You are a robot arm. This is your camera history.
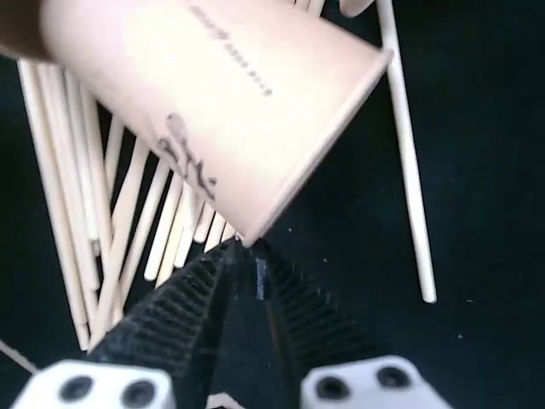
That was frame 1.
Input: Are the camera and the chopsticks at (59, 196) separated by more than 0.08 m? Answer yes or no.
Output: yes
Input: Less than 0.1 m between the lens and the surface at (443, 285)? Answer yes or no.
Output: no
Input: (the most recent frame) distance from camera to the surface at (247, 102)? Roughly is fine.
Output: It's roughly 0.10 m from the lens.
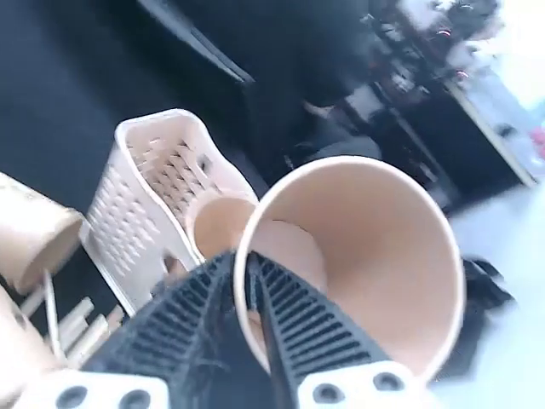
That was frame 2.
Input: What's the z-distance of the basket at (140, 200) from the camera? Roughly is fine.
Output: About 0.28 m.
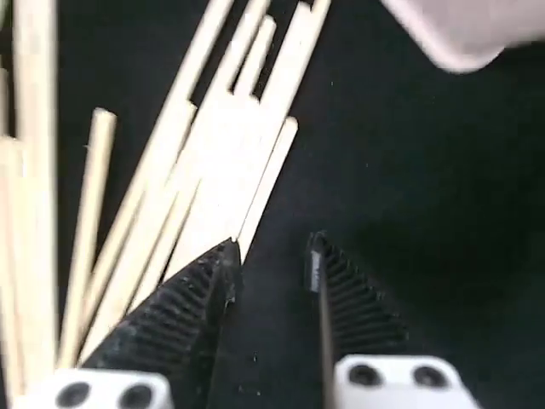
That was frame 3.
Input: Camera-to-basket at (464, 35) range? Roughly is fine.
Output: The depth is 0.15 m.
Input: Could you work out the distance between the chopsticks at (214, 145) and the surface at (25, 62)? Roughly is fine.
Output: It's about 0.08 m.
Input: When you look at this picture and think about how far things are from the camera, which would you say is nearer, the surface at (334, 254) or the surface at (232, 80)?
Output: The surface at (334, 254) is nearer the lens.
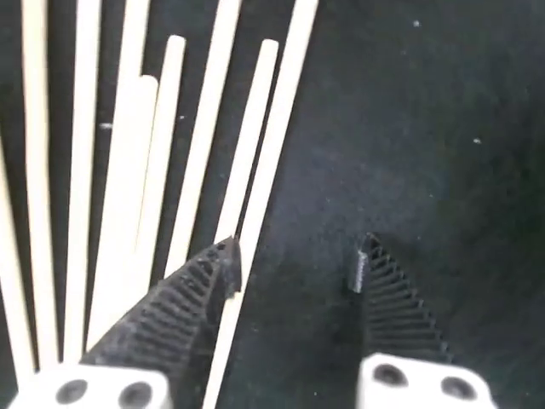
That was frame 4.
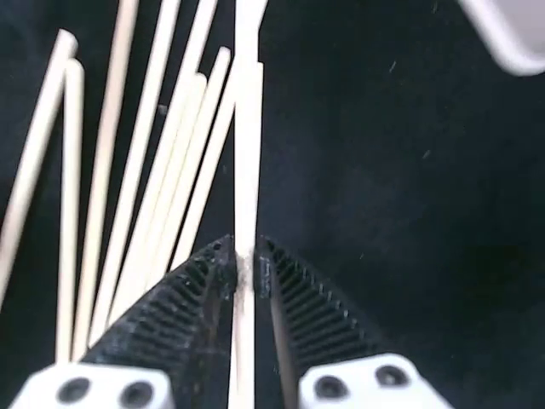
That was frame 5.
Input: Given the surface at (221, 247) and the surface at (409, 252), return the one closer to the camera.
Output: I'd say the surface at (221, 247).
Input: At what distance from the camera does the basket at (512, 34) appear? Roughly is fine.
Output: About 0.16 m.
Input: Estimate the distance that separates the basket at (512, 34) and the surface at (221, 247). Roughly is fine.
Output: Around 0.15 m, point to point.
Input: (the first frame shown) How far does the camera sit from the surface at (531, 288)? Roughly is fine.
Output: It's 0.18 m away.
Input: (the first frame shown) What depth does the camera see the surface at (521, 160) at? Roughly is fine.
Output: 0.17 m, roughly.
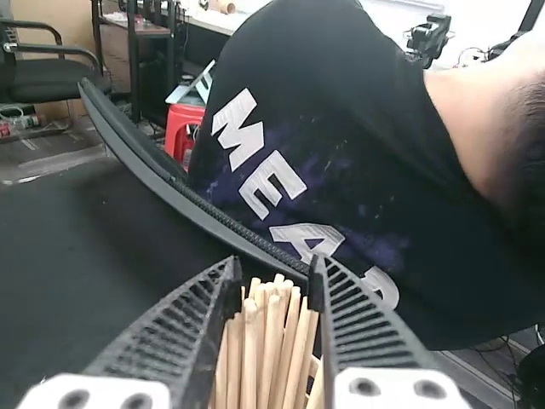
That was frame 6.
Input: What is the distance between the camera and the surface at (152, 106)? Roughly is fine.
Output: Maybe 1.72 m.
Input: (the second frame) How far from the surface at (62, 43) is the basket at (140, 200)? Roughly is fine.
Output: ~0.31 m
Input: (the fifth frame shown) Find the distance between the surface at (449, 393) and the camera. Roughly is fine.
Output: The depth is 0.18 m.
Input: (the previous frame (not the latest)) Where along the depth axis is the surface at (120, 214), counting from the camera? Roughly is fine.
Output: The camera is 0.17 m from the surface at (120, 214).
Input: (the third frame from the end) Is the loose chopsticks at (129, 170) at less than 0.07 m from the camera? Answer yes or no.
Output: no
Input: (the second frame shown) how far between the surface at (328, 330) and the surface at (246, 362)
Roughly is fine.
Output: Somewhere around 0.34 m.
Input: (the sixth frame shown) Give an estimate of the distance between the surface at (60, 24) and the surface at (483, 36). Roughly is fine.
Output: Close to 1.62 m.
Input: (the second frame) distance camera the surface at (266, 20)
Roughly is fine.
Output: The camera is 0.50 m from the surface at (266, 20).
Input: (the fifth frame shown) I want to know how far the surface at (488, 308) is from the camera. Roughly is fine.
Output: That's 0.18 m.
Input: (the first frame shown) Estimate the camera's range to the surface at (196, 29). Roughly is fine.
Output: The surface at (196, 29) sits about 0.10 m away.
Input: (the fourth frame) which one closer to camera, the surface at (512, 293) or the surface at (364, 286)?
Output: The surface at (364, 286) is in front.
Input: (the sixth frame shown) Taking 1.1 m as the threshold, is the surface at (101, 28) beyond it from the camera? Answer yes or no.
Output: yes
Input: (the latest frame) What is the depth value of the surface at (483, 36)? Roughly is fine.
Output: It's 1.36 m away.
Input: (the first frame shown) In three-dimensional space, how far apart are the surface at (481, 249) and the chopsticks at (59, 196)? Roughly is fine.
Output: approx 0.19 m
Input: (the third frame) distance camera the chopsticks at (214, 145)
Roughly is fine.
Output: Estimated at 0.16 m.
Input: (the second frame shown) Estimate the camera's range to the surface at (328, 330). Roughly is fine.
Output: Estimated at 0.10 m.
